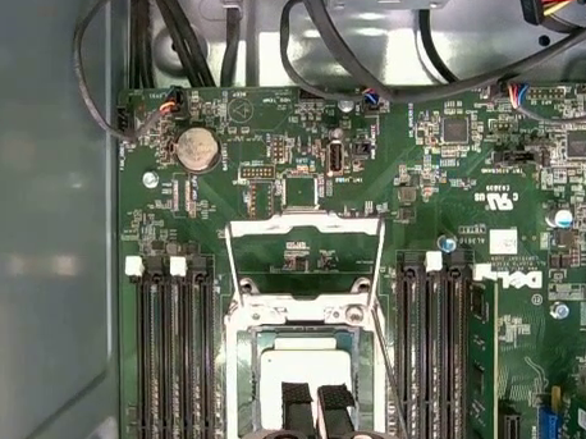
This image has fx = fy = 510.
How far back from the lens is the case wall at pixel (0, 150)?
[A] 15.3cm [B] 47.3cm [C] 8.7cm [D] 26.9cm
[A]
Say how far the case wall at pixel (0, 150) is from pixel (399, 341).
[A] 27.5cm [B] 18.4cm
[B]
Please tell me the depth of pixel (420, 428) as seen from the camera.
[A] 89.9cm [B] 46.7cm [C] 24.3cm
[C]
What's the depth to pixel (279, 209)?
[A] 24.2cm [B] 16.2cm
[A]
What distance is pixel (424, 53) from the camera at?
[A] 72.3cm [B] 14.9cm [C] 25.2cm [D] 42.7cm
[C]
